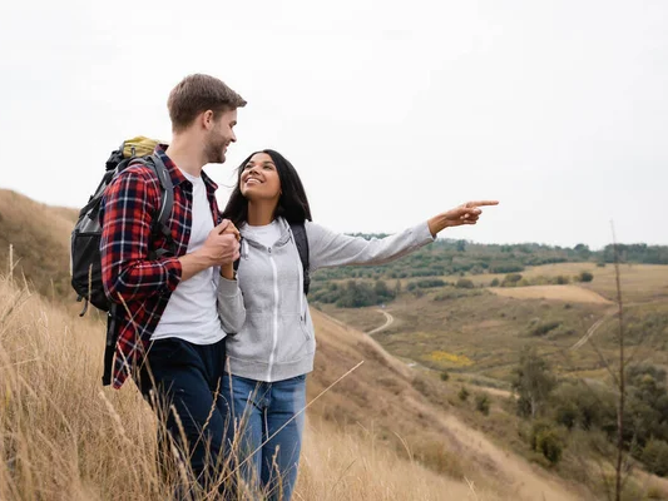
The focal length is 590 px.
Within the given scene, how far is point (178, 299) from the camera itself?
2240 mm

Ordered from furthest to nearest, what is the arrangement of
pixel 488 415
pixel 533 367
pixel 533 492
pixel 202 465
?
pixel 533 367
pixel 488 415
pixel 533 492
pixel 202 465

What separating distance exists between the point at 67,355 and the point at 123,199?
1.43m

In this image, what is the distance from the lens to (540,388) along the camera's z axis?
50832 millimetres

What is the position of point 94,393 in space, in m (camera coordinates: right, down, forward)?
(-1.11, 0.67, 2.78)

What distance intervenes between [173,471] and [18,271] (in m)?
15.2

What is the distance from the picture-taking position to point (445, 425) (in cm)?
2543

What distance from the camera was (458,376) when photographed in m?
73.5

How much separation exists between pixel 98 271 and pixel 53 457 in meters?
0.65

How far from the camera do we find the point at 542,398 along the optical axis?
162ft

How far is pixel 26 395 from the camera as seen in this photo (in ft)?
8.27

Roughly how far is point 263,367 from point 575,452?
4.37 ft

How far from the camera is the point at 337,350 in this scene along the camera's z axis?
25.8 m

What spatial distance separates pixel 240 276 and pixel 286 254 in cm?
26

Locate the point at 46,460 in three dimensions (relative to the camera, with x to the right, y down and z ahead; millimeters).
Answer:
(-936, 685, 1955)

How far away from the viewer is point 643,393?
148 ft

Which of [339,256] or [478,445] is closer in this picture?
[339,256]

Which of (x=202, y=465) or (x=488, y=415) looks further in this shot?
(x=488, y=415)

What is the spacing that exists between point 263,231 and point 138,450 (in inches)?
45.3

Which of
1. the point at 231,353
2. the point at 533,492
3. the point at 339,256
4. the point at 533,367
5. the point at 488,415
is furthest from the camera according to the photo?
the point at 533,367

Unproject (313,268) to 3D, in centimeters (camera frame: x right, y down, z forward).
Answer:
(-10, 9, 304)

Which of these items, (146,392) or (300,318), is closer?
(146,392)

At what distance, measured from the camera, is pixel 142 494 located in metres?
2.12
